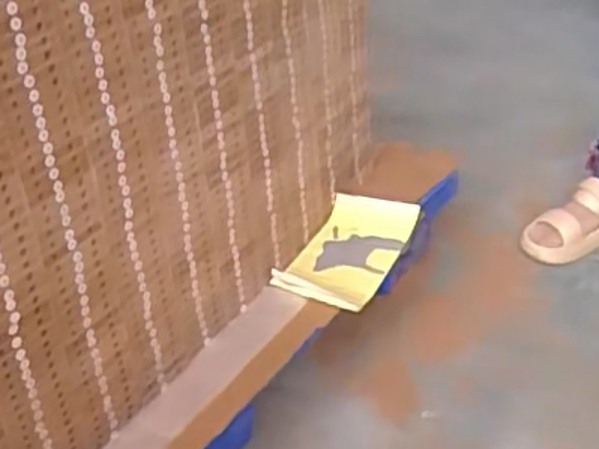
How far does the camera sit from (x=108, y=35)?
0.783 m

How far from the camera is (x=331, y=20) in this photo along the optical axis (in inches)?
43.71

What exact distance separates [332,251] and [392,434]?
0.839ft

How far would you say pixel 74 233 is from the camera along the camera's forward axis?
806mm

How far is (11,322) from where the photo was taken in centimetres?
76.0

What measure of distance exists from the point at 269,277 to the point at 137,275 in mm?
256

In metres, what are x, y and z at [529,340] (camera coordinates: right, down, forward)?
(0.326, 0.164, 1.225)

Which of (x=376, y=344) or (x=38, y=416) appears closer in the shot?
(x=38, y=416)

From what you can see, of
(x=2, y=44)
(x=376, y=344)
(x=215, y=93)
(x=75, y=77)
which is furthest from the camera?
(x=376, y=344)

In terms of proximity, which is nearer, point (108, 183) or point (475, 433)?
point (108, 183)

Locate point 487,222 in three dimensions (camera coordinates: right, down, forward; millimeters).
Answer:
(315, -2, 1458)

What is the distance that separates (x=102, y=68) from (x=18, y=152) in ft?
0.370

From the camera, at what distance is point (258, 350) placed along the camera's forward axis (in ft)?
3.372

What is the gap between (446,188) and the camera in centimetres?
134.0

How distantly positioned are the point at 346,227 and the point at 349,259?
6.4 centimetres

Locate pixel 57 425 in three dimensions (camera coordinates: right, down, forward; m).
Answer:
(-0.230, 0.192, 0.841)

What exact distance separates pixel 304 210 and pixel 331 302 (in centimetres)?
15.4

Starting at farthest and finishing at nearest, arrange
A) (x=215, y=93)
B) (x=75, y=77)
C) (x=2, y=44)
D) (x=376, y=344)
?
(x=376, y=344) → (x=215, y=93) → (x=75, y=77) → (x=2, y=44)

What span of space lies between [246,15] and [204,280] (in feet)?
0.983

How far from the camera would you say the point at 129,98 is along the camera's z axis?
822 mm

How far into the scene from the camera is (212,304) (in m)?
1.034

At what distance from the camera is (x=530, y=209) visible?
1.461 meters
